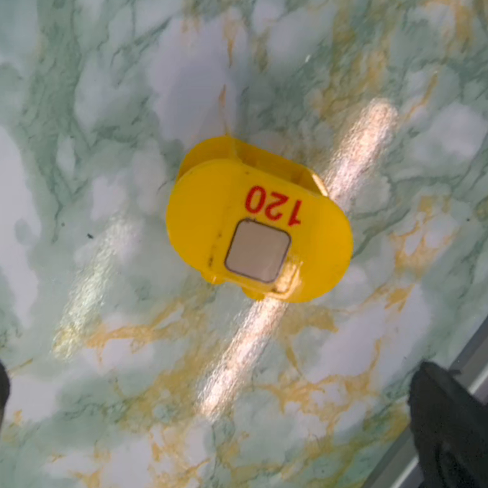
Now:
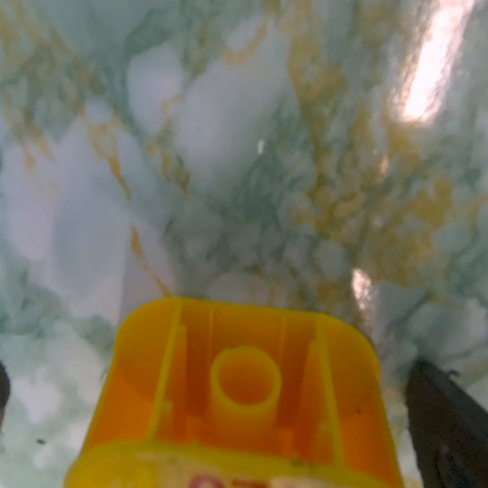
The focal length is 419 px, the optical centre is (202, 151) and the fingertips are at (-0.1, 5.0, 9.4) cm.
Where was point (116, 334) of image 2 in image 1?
[186, 154]
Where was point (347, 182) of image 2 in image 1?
[342, 90]
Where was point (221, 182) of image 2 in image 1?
[281, 72]
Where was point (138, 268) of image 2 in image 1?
[216, 113]
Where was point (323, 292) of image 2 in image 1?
[312, 154]
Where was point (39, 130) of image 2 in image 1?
[198, 13]
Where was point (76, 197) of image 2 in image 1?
[201, 58]
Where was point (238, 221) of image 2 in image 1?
[282, 98]
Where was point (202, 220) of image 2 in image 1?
[263, 92]
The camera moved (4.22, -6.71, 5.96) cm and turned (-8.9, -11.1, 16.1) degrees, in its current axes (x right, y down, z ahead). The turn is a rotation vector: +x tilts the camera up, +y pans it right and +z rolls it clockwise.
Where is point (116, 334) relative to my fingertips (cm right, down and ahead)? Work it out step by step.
Match in image 1: (186, 154)
Lens distortion: small
Without the rotation = (186, 154) rotated by (8.9, 11.1, -16.1) degrees = (259, 82)
Disparity in y = 82 - 334 = -252 px
Pixels from centre = 82 - 151 = -69 px
Depth = (focal length * move down - pixels from centre * move ahead) / disparity = (419 * (-6.71) - (-69) * 5.96) / (-252) = (-2811.49 - (-411.24)) / (-252) = -2400.25 / (-252) = 9.5 cm
Right of the camera ~ -2.0 cm
Down from the camera ~ 3.9 cm
From the fingertips = (right, down, depth) - fingertips = (-2.0, 3.9, 9.5) - (-0.1, 5.0, 9.4) = (-1.9, -1.1, 0.1) cm
Is that point where the fingertips would close? maybe
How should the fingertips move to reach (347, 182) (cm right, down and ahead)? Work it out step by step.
Match in image 1: (342, 90)
Lens distortion: small
Without the rotation = (342, 90) rotated by (8.9, 11.1, -16.1) degrees = (411, -41)
Disparity in y = -41 - 182 = -223 px
Pixels from centre = -41 - 151 = -192 px
Depth = (focal length * move down - pixels from centre * move ahead) / disparity = (419 * (-6.71) - (-192) * 5.96) / (-223) = (-2811.49 - (-1144.32)) / (-223) = -1667.17 / (-223) = 7.5 cm
Right of the camera = (x - centre x) * depth / focal length = (347 - 202) * 7.5 / 419 = 2.6 cm
Down from the camera = (y - centre y) * depth / focal length = (182 - 151) * 7.5 / 419 = 0.6 cm
From the fingertips = (right, down, depth) - fingertips = (2.6, 0.6, 7.5) - (-0.1, 5.0, 9.4) = (2.7, -4.4, -1.9) cm
Is that point where the fingertips would close? no
